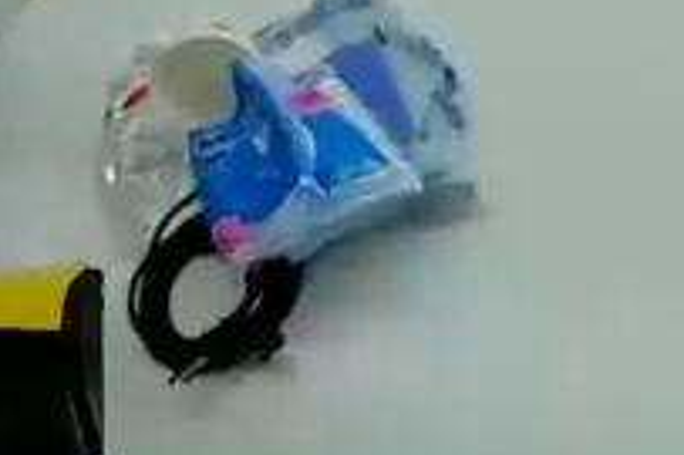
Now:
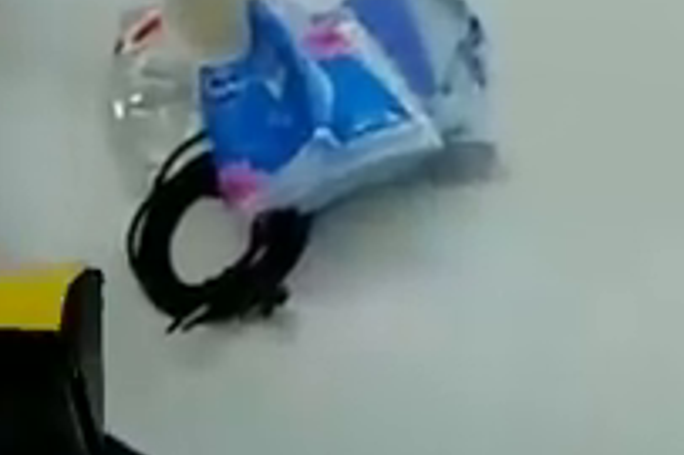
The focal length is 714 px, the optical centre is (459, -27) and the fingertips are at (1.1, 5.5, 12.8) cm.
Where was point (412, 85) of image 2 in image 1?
[391, 134]
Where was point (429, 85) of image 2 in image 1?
[407, 133]
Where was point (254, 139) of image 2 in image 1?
[244, 196]
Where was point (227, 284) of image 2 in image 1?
[224, 336]
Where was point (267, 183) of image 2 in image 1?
[258, 234]
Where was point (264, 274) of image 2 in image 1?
[260, 323]
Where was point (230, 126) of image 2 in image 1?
[221, 185]
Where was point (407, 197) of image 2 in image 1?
[390, 241]
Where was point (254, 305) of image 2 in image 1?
[252, 352]
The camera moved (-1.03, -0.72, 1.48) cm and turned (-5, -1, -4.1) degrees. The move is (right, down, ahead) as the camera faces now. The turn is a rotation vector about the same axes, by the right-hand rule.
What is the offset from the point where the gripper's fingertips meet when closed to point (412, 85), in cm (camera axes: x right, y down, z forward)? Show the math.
Same point in image 1: (391, 134)
Lens distortion: too large to triangulate
Depth ≈ 38.4 cm
Right of the camera = (x - centre x) × depth / focal length = (412 - 459) × 38.4 / 714 = -2.5 cm
Down from the camera = (y - centre y) × depth / focal length = (85 - (-27)) × 38.4 / 714 = 6.0 cm
From the fingertips = (right, down, depth) - fingertips = (-2.5, 6.0, 38.4) - (1.1, 5.5, 12.8) = (-3.6, 0.5, 25.6) cm
Is that point where the fingertips would close? no
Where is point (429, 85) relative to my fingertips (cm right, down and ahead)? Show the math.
Same point in image 1: (407, 133)
Lens distortion: too large to triangulate
Depth ≈ 38.2 cm
Right of the camera = (x - centre x) × depth / focal length = (429 - 459) × 38.2 / 714 = -1.6 cm
Down from the camera = (y - centre y) × depth / focal length = (85 - (-27)) × 38.2 / 714 = 6.0 cm
From the fingertips = (right, down, depth) - fingertips = (-1.6, 6.0, 38.2) - (1.1, 5.5, 12.8) = (-2.7, 0.5, 25.4) cm
Is that point where the fingertips would close? no
